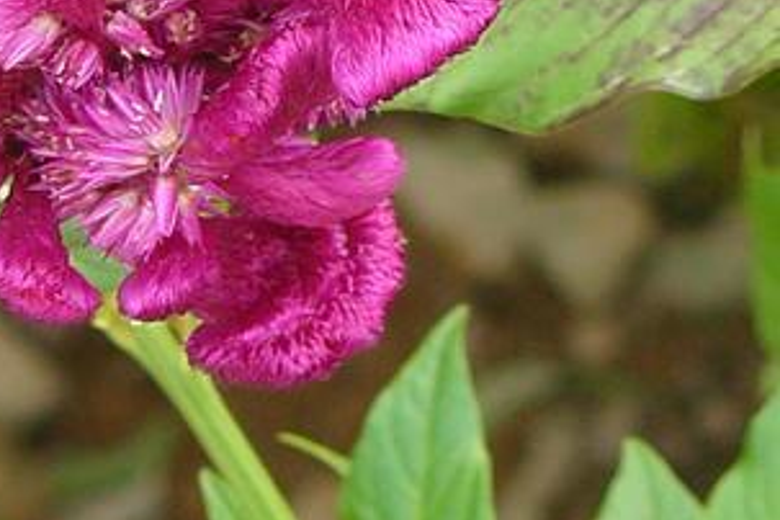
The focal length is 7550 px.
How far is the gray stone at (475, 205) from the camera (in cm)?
182.3
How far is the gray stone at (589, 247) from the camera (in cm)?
181.0
